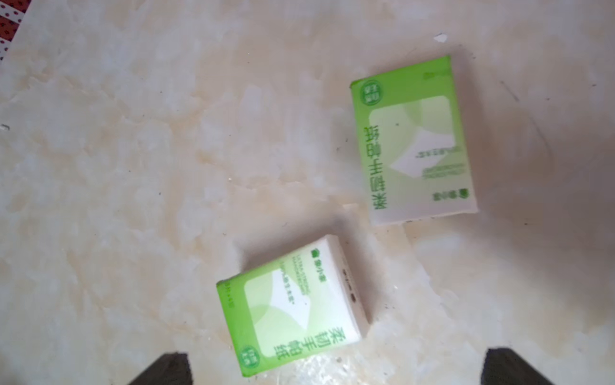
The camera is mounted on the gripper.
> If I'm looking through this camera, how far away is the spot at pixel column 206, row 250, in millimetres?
About 225 mm
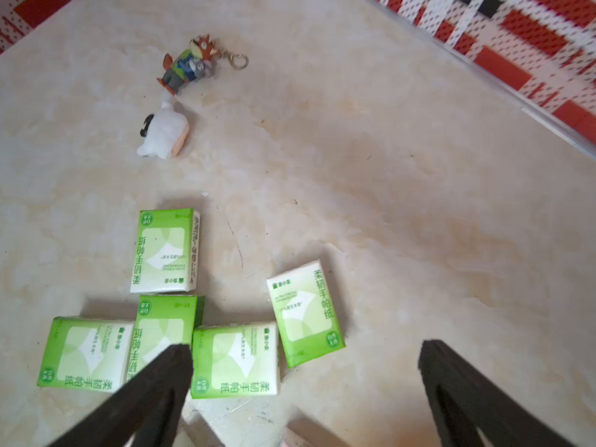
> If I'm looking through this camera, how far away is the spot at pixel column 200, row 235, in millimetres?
About 265 mm
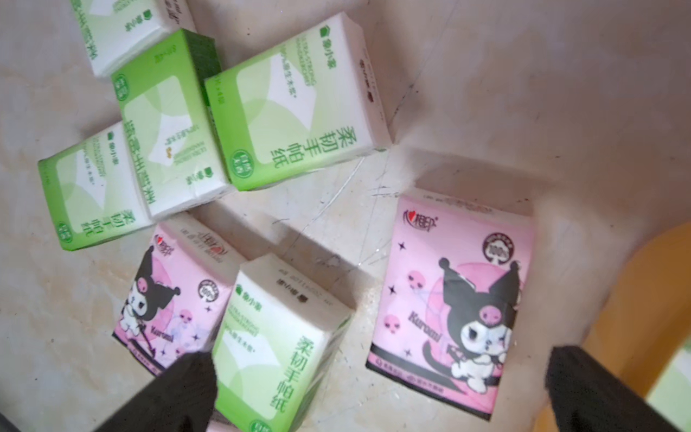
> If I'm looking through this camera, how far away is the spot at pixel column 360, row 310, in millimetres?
About 190 mm
